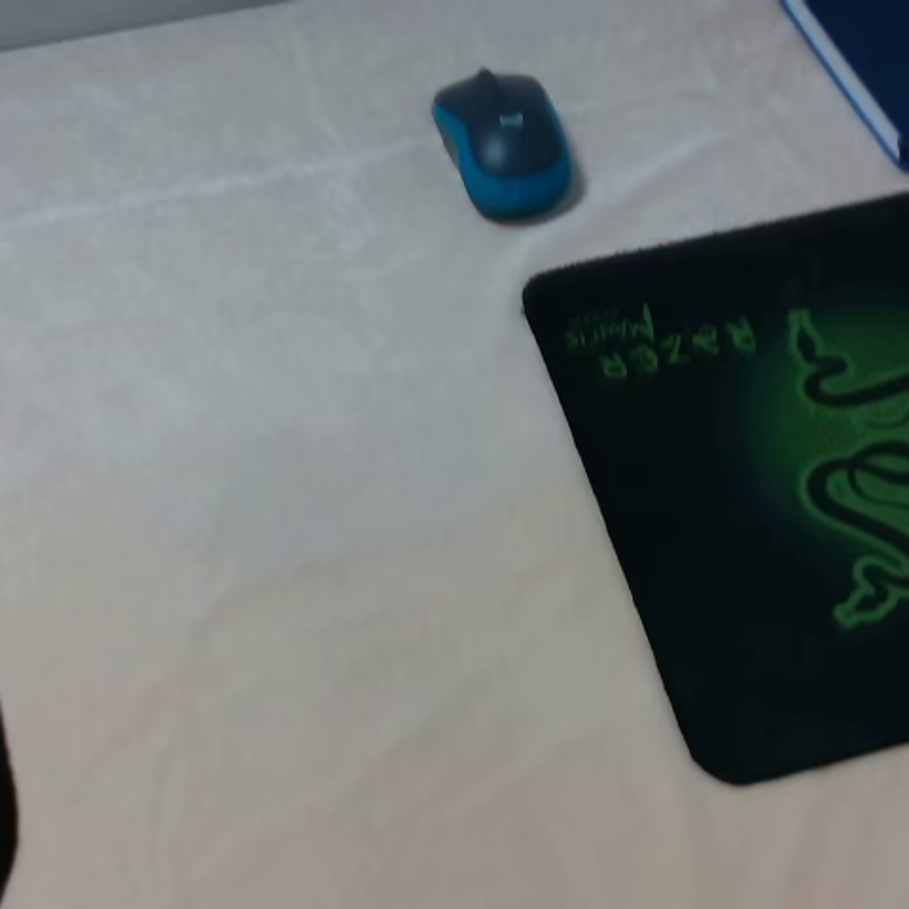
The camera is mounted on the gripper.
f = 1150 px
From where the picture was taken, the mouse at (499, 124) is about 54 cm away.
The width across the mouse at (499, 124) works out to 5 cm.
